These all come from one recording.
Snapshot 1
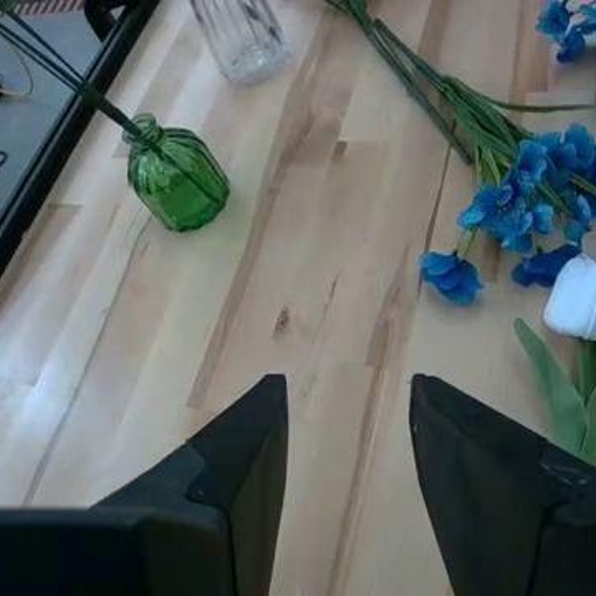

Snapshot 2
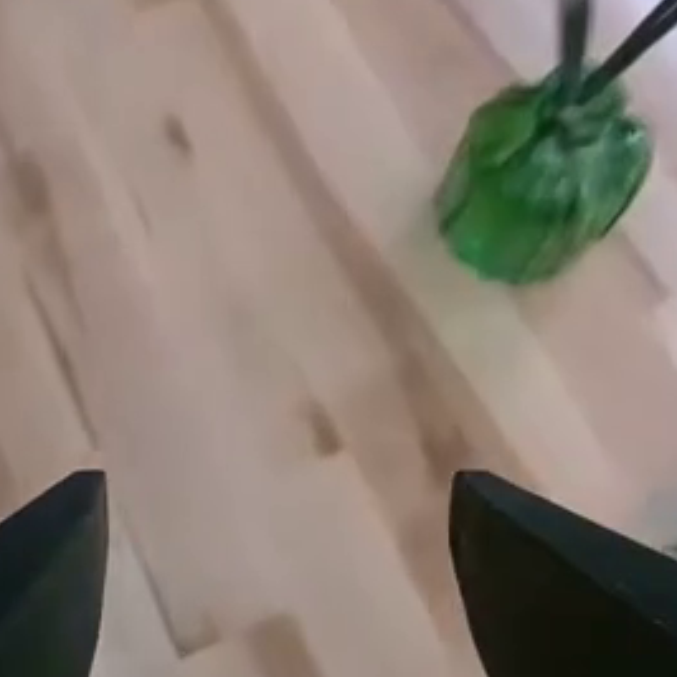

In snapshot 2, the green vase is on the right.
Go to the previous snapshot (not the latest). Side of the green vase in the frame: left.
